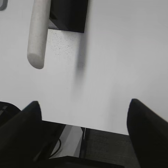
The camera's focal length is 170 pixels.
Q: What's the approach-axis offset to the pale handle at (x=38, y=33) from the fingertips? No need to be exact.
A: approx. 10 cm
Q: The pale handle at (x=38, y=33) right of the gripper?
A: no
